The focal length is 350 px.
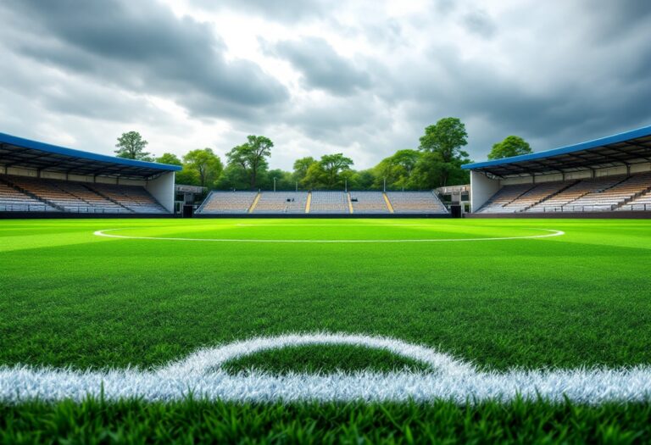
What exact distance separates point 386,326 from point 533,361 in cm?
69

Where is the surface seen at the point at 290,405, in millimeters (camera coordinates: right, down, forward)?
(-99, 517, 979)

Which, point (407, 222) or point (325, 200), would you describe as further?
point (325, 200)

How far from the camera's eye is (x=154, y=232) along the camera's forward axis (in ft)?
34.6

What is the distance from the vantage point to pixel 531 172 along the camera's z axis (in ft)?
135

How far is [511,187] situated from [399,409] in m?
48.7

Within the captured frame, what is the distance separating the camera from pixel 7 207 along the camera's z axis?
27.7m

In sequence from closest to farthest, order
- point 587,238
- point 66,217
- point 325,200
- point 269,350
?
1. point 269,350
2. point 587,238
3. point 66,217
4. point 325,200

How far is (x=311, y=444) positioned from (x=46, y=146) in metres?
36.9

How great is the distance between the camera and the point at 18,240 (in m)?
7.25

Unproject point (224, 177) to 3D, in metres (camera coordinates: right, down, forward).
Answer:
(-18.93, -8.39, 64.81)

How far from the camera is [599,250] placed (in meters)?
5.38

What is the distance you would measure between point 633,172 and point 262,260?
138 feet

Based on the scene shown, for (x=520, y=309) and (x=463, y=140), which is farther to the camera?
(x=463, y=140)

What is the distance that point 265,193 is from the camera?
51281mm

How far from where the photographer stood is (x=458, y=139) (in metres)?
55.3

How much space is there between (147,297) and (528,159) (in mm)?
38442

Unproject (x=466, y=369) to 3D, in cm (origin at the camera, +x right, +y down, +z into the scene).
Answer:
(54, 56, 132)

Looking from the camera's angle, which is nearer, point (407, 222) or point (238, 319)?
point (238, 319)

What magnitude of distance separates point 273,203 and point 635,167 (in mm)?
39764

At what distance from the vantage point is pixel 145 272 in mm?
3436

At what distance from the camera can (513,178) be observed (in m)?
44.1

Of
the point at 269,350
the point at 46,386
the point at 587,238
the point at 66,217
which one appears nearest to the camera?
the point at 46,386
